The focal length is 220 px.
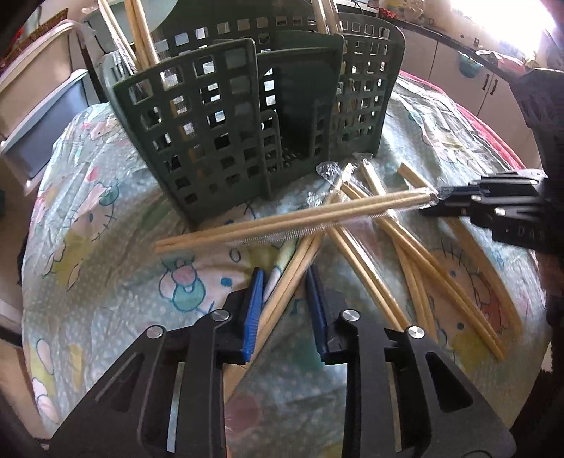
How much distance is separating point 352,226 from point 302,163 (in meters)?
0.056

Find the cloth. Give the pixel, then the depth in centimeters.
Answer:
[105,197], 14.6 centimeters

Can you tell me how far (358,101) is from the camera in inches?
4.96

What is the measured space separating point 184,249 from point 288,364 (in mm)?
92

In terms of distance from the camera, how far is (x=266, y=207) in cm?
14.7

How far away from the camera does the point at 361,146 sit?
6.54 inches

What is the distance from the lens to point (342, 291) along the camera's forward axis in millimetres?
115

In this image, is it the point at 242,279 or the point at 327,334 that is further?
the point at 242,279

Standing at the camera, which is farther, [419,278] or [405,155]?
[405,155]

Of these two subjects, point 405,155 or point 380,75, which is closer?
point 380,75

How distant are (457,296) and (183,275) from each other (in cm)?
17.7

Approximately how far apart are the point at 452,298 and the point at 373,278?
0.208ft

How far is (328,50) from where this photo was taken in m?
0.085

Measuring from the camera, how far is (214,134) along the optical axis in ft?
0.323

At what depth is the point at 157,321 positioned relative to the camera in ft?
0.341

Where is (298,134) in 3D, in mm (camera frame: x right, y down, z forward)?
(12, -63, 144)

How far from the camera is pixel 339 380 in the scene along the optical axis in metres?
0.088

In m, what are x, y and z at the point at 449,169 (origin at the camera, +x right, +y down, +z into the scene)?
(0.173, -0.057, 0.170)
